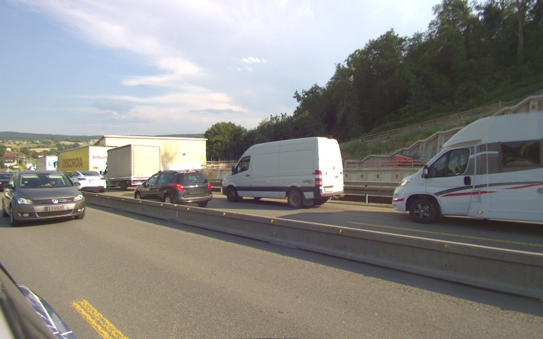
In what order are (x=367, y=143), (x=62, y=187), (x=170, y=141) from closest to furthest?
1. (x=62, y=187)
2. (x=367, y=143)
3. (x=170, y=141)

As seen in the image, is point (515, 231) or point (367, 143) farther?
point (367, 143)

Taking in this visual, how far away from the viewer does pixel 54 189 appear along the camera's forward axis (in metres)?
8.94

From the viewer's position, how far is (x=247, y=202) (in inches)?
529

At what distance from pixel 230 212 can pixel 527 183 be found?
26.8 ft

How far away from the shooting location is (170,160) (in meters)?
69.8

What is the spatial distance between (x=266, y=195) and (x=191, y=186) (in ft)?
10.1

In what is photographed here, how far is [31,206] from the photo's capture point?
826 cm

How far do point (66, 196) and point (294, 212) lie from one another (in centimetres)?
756

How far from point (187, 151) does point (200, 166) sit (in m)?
5.65

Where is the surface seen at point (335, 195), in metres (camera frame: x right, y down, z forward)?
(2.60, 1.01, 10.70)

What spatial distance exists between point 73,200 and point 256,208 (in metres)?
6.26

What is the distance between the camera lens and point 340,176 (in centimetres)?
1100

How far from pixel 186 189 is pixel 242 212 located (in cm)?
214

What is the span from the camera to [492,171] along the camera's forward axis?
6.60 metres

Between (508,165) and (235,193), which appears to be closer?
(508,165)

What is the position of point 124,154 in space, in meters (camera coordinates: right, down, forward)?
(-10.57, -1.00, 20.89)

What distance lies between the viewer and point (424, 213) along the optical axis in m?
7.66

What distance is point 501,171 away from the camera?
21.3ft

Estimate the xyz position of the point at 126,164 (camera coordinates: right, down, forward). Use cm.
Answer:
(-1032, -30, 2076)

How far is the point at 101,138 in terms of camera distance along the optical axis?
2322 inches

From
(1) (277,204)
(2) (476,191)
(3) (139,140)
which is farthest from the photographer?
(3) (139,140)

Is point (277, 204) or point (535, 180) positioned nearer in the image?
point (535, 180)
